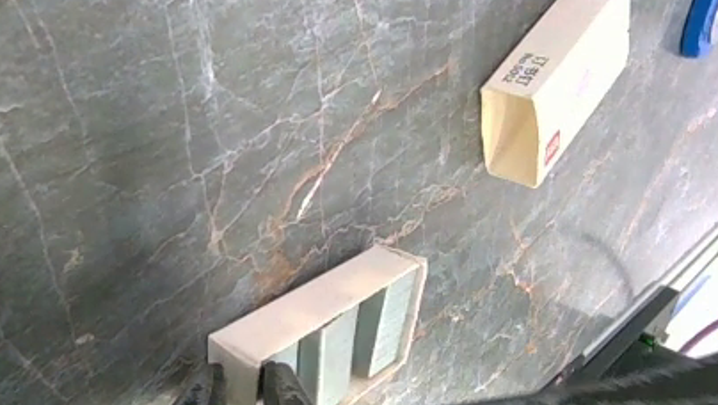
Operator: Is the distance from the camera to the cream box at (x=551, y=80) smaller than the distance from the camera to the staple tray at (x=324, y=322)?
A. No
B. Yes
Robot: A
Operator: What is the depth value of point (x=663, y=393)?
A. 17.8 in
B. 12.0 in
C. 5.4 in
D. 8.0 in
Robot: C
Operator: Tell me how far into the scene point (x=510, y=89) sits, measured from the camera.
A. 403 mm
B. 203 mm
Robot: B
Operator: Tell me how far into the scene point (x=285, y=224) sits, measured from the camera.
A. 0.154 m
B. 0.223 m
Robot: A
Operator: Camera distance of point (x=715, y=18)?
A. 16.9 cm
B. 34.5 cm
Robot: B
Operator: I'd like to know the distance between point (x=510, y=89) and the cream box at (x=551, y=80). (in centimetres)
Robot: 1.0 cm.
